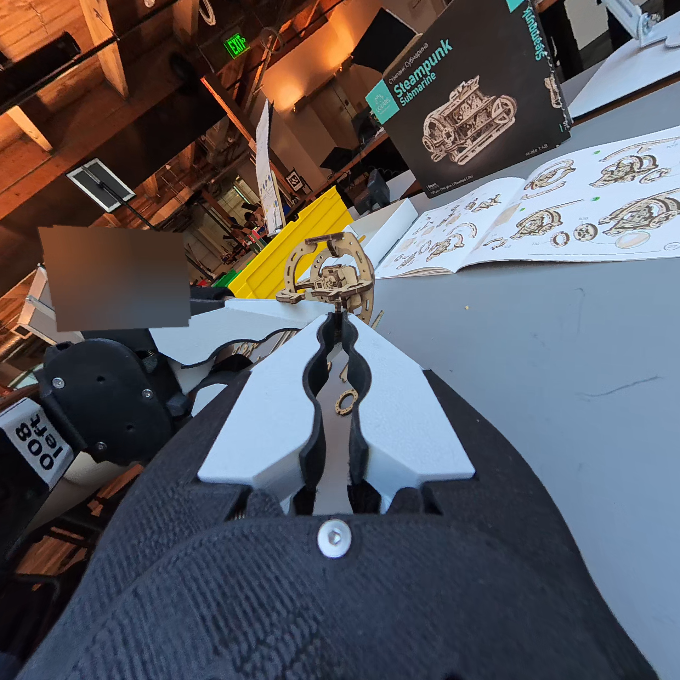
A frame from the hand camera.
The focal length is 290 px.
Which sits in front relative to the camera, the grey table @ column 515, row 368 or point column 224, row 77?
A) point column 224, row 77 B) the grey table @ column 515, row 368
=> B)
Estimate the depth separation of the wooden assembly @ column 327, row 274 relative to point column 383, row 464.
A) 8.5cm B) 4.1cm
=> A)
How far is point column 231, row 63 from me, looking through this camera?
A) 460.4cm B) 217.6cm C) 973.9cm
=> A)
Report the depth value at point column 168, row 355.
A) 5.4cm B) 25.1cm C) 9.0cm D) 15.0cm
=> D)
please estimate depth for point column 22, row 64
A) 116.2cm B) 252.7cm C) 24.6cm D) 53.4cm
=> B)
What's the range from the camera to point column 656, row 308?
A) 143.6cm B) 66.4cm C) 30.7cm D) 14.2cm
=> D)
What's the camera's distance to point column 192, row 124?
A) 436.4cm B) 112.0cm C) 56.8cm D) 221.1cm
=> A)
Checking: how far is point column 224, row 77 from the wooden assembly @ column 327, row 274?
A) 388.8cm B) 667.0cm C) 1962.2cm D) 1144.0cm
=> B)
